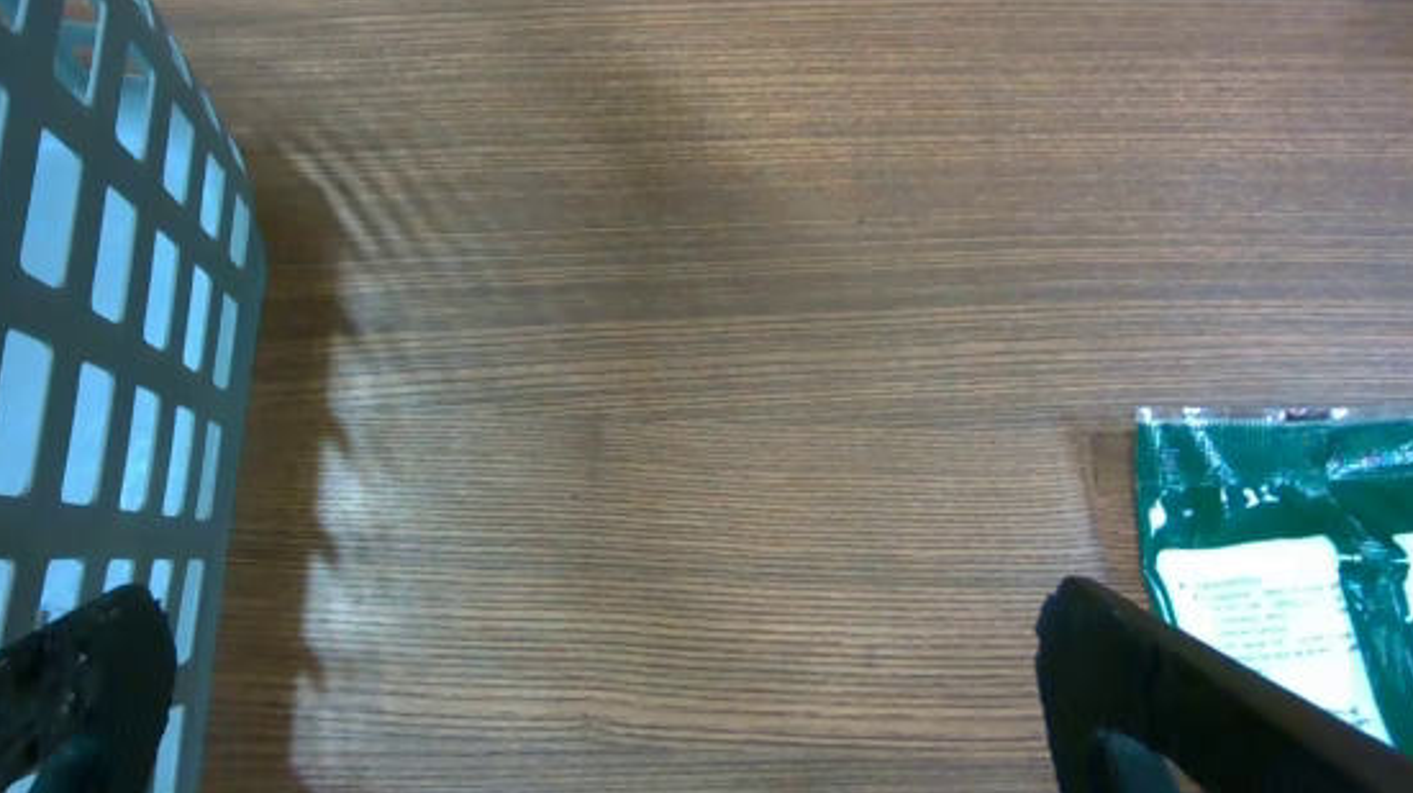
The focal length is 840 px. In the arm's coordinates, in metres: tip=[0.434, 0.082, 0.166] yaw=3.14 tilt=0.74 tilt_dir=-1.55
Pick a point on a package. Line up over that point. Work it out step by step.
Package: pixel (1280, 491)
Where the gripper would land: (615, 600)
Gap right in the picture: about 0.220 m
Gap up in the picture: about 0.035 m
Picture right, in the arm's axes = (cos(yaw), sin(yaw)) = (cos(3.14), sin(3.14)) = (-1.000, 0.002)
Picture up, in the arm's axes = (-sin(yaw), cos(yaw)) = (-0.002, -1.000)
Move = gap right * picture right + gap up * picture up = 0.220 * (-1.000, 0.002) + 0.035 * (-0.002, -1.000) = (-0.220, -0.035) m
Target = tip + move = (0.434, 0.082) + (-0.220, -0.035) = (0.214, 0.047) m
Distance to move = sqrt((-0.220)^2 + (-0.035)^2) = 0.223 m
Lined up before moving (within 0.02 m)? 0.223 >= 0.02, so no
